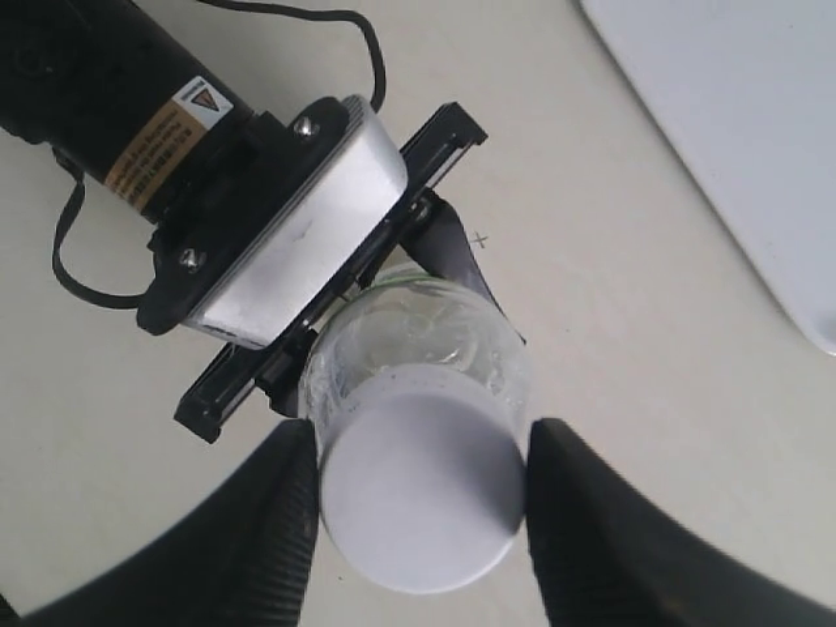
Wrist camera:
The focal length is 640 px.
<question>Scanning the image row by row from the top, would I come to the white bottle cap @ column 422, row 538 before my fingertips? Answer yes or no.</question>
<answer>No.</answer>
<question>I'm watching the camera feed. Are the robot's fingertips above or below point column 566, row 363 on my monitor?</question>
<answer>Below.</answer>
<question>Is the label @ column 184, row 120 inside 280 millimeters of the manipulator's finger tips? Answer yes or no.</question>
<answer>Yes.</answer>
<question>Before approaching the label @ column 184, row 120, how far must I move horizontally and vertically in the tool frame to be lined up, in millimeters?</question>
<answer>left: 76, up: 50</answer>
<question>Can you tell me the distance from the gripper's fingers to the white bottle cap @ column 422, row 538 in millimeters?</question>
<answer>18</answer>
